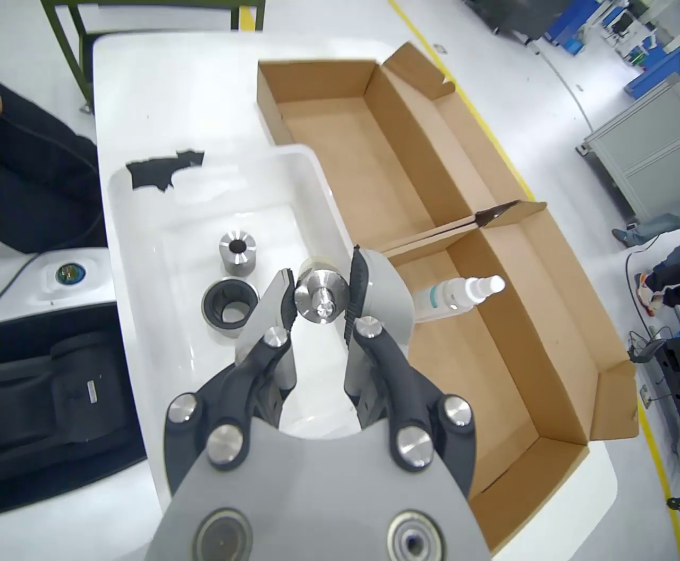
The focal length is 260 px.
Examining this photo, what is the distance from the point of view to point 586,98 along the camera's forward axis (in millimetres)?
2462

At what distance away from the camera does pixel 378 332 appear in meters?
0.087

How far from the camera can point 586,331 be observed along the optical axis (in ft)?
1.377

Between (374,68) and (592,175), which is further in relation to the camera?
(592,175)

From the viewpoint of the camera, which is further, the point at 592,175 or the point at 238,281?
the point at 592,175

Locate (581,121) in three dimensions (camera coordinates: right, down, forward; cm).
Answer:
(237.8, -140.4, 218.6)

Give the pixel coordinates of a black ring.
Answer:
[230,307]

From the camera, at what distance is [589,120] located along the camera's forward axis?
7.398 feet

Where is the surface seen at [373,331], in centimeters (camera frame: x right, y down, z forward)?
(1.4, 2.2, 8.8)

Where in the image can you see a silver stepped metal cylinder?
(319,305)

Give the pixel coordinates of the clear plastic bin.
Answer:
[159,250]

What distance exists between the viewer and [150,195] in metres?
0.252

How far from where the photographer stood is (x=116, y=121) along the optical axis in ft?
1.098

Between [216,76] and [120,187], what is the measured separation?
30.7 cm

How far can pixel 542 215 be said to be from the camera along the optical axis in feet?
1.503

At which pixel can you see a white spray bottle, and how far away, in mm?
[457, 295], 255 mm

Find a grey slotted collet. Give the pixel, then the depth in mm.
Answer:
[238,252], 273 mm

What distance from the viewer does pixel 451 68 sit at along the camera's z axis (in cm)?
180.2

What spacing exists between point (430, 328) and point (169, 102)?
1.654 ft

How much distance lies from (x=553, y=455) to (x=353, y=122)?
57.7 cm

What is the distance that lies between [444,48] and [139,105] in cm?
244.3

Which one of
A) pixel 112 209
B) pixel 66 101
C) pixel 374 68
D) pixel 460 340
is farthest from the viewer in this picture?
pixel 66 101
